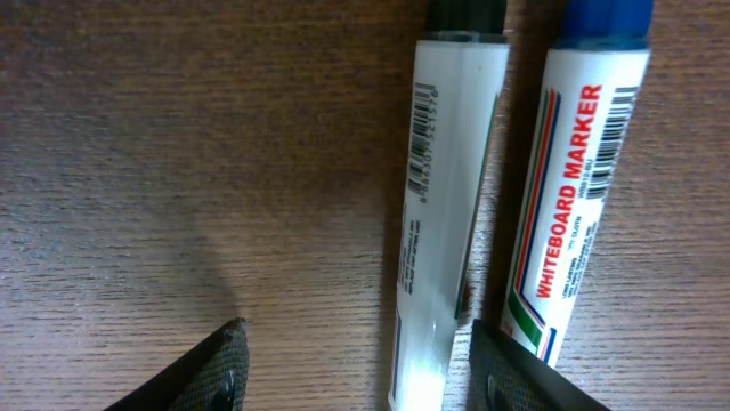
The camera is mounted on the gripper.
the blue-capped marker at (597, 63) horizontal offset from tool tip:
right 40mm
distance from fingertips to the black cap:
77mm
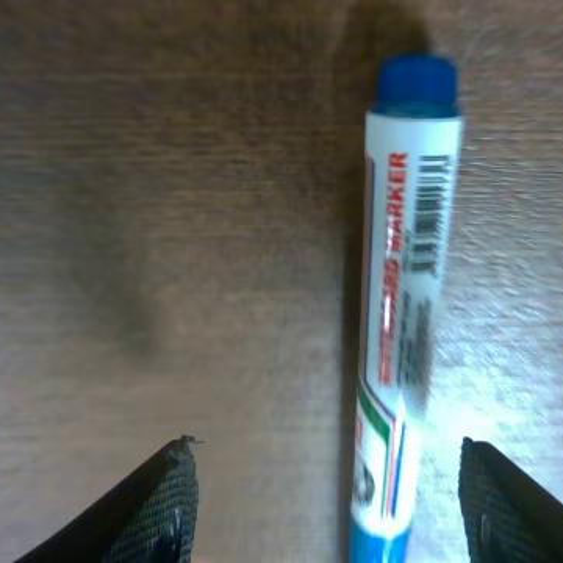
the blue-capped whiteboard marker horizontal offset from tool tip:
right 13mm
